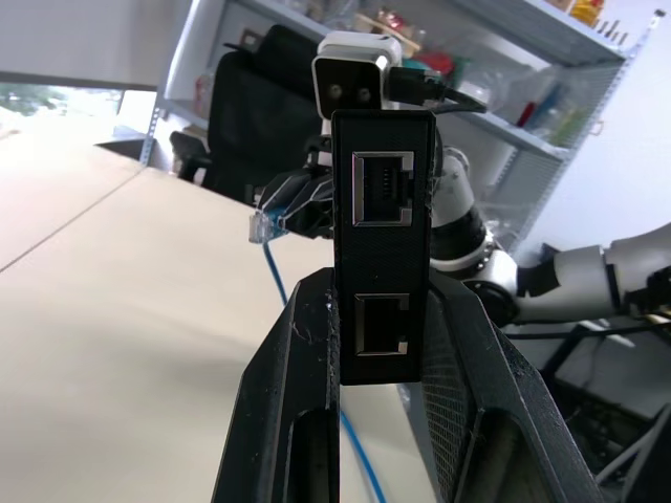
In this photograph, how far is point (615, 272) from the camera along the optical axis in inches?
13.01

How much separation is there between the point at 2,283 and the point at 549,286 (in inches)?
17.39

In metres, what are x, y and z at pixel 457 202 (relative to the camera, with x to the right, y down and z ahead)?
(0.097, -0.041, 0.330)

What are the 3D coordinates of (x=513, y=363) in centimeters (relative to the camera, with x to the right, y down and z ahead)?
(3.0, 1.8, 6.9)

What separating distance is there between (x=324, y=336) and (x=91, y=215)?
0.491 m

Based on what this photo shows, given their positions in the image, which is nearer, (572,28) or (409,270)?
(409,270)

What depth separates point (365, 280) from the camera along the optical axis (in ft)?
0.298

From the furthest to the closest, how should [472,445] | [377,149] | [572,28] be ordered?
[572,28] → [377,149] → [472,445]

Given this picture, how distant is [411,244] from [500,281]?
29.5 centimetres

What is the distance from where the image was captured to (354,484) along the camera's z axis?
293 mm

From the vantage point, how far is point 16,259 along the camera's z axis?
1.137 ft

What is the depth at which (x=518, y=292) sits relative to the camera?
0.361 meters

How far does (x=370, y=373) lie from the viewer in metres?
0.095

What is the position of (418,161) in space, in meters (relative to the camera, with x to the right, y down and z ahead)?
(0.018, -0.020, 0.088)

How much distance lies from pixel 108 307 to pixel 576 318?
1.301 feet

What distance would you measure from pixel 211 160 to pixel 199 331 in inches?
28.04

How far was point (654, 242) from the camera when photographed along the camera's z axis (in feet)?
1.063

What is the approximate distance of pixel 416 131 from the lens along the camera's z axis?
3.46 inches

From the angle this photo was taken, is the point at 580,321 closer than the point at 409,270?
No

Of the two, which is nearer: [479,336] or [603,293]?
[479,336]

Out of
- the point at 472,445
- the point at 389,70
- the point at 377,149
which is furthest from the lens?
the point at 389,70

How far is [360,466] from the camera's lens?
12.20 inches
